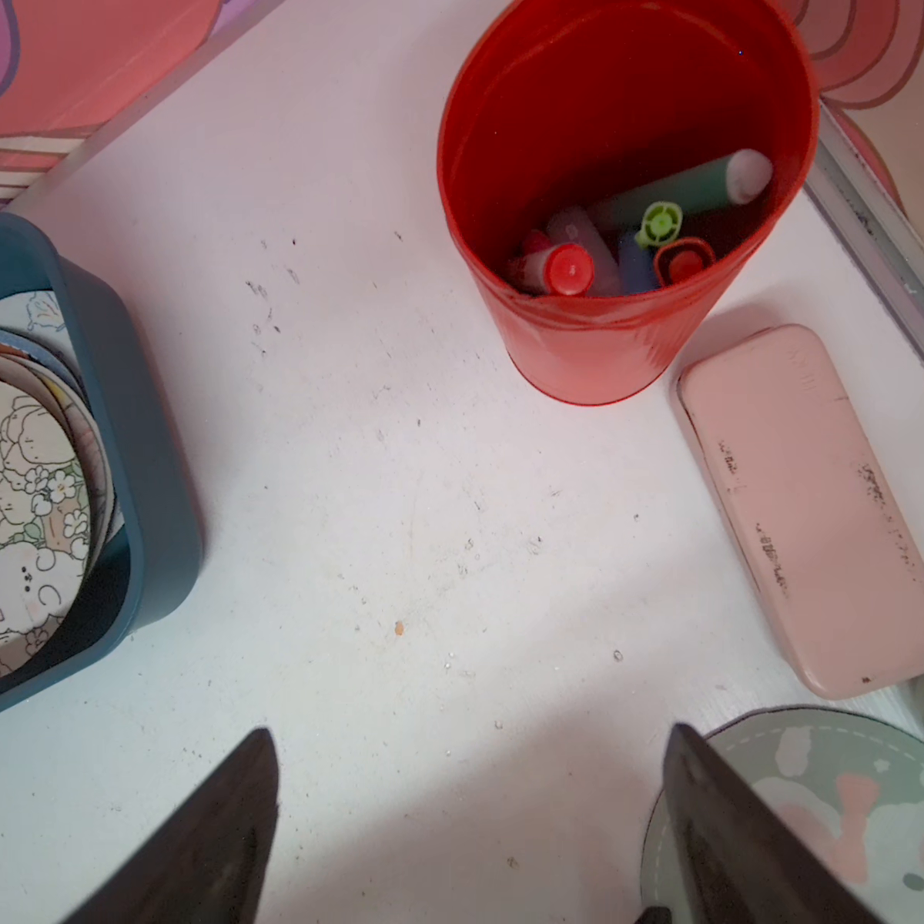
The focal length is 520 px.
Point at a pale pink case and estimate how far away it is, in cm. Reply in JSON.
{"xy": [847, 594], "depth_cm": 24.5}
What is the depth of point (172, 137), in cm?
36.5
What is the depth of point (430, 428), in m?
0.316
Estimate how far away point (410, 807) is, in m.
0.302
